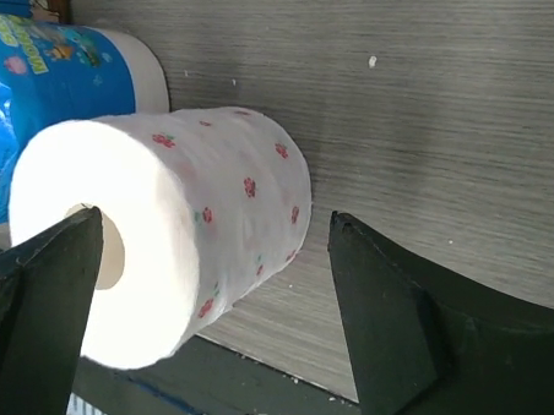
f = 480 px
<question>How much approach distance remains between the fingertips and the white paper towel roll located at x=201, y=194? Report lengths in centimetres. Answer in a sentence.</question>
<answer>It's 2.6 centimeters.</answer>
<question>Within 4.3 centimeters, is the end effector aimed at the white paper towel roll located at x=201, y=194?</question>
<answer>Yep.</answer>
